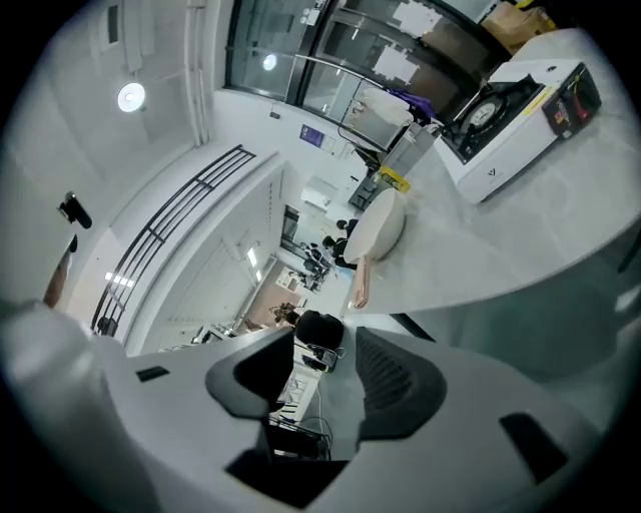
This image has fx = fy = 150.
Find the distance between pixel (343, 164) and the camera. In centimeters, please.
255.6cm
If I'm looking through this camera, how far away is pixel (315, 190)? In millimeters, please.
2920mm
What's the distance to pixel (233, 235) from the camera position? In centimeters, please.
317.8cm
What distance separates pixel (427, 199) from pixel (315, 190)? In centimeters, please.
282.5cm
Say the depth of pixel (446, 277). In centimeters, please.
21.9cm
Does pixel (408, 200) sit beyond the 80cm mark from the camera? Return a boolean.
false
